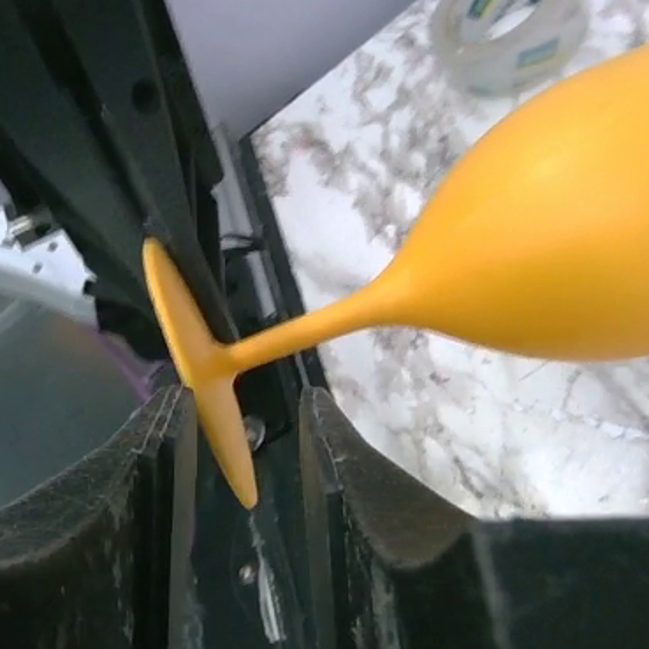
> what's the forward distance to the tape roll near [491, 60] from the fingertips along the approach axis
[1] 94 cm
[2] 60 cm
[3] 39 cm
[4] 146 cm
[3]
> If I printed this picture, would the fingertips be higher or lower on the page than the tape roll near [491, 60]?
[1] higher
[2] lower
[2]
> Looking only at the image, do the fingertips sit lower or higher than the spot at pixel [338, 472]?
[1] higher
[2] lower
[1]
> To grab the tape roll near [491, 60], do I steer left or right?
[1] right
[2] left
[1]
